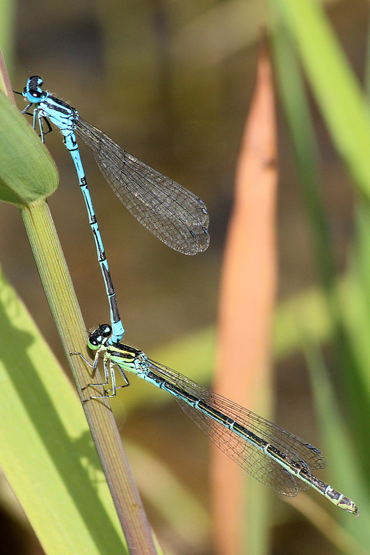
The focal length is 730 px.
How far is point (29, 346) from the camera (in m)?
0.057
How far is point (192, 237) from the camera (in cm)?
7.6
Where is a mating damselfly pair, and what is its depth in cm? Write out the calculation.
Pixel: (189, 239)
Opposite edges: (36, 75), (357, 516)
Apparent size = √((357 - 36)² + (516 - 75)²) = 545 px
Real size ≈ 5.7 cm
Distance = focal length · real size / apparent size = 730 · 5.7 / 545 = 7.6 cm
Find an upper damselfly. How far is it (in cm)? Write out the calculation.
Pixel: (126, 184)
Opposite edges: (31, 77), (183, 252)
Apparent size = √((183 - 31)² + (252 - 77)²) = 232 px
Real size ≈ 2.4 cm
Distance = focal length · real size / apparent size = 730 · 2.4 / 232 = 7.6 cm
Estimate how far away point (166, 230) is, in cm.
7.7
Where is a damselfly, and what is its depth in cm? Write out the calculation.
Pixel: (223, 424)
Opposite edges: (89, 338), (357, 510)
Apparent size = √((357 - 89)² + (510 - 338)²) = 318 px
Real size ≈ 3.3 cm
Distance = focal length · real size / apparent size = 730 · 3.3 / 318 = 7.6 cm
